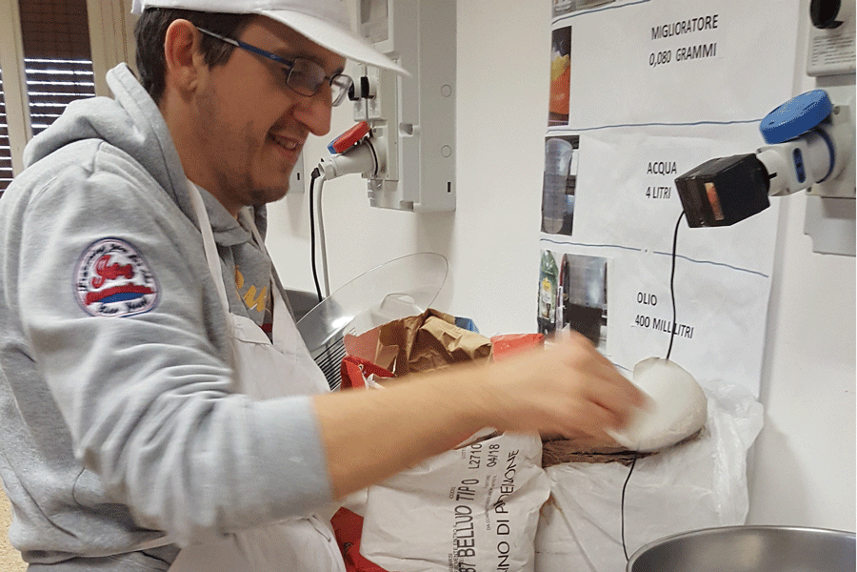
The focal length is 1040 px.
For the photograph on paper sign at pixel (573,296), the width is 9.1cm.
The black power adapter at pixel (724,191) measures 6.2cm across.
For the black electrical cable at pixel (668,351) versus the black power adapter at pixel (724,191), closer to the camera is the black power adapter.
